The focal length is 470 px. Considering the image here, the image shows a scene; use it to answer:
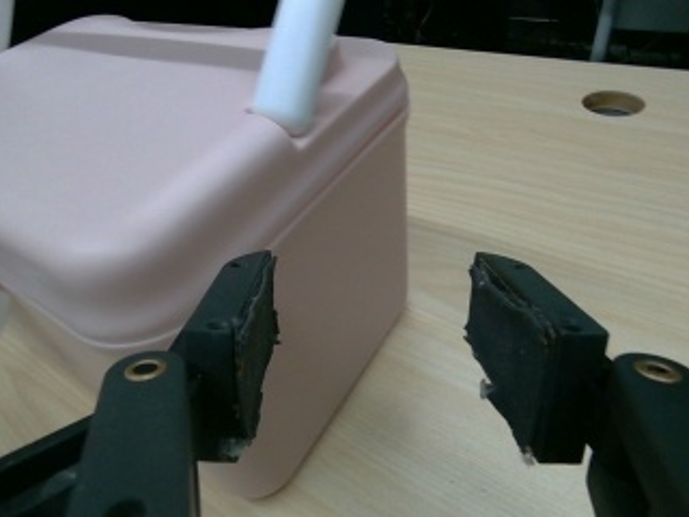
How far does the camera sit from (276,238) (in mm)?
143

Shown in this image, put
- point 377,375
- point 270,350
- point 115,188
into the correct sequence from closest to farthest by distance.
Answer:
point 270,350
point 115,188
point 377,375

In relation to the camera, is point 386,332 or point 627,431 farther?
point 386,332

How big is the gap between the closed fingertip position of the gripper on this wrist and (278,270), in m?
0.044

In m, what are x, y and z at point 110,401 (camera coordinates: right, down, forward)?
(-0.030, 0.019, 0.060)

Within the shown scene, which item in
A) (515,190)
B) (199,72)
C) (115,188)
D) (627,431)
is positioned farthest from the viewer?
(515,190)

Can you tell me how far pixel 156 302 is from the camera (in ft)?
0.381

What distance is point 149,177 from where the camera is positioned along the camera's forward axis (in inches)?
4.93

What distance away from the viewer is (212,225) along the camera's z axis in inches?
4.85

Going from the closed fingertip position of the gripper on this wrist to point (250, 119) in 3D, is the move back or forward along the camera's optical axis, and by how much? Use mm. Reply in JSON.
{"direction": "forward", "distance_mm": 28}

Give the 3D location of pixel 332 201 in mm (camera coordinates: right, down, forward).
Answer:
(-4, -20, 162)

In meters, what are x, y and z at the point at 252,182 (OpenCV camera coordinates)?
(-0.026, -0.022, 0.131)

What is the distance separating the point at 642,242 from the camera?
0.293 meters

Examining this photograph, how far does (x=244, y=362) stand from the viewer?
75 millimetres

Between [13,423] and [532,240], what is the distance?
0.324 meters

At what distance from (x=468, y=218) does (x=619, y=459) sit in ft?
0.889

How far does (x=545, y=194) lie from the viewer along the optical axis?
0.337 meters

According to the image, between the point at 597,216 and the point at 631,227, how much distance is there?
2.1 cm

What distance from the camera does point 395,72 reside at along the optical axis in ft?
0.579

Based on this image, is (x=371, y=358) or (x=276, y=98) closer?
(x=276, y=98)

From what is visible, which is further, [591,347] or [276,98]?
[276,98]

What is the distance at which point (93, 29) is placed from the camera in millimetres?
228

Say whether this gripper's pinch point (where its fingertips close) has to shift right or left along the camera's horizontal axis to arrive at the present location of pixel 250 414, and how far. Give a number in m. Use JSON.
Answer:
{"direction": "left", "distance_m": 0.022}

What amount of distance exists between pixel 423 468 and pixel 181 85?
18.7cm

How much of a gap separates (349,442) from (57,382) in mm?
174

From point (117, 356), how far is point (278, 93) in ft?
0.285

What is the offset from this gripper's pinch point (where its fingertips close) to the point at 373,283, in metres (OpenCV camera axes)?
(0.007, 0.005, 0.106)
